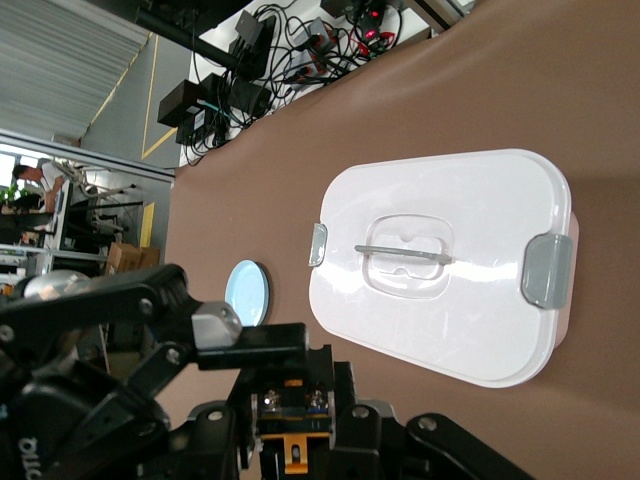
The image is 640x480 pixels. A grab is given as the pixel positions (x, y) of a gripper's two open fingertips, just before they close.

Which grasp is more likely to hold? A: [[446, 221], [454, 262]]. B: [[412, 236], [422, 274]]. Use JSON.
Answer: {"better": "B", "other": "misses"}

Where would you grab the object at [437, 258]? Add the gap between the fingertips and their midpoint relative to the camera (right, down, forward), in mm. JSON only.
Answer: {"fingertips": [[399, 264], [402, 241]], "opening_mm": 28, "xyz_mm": [92, 13, 451]}

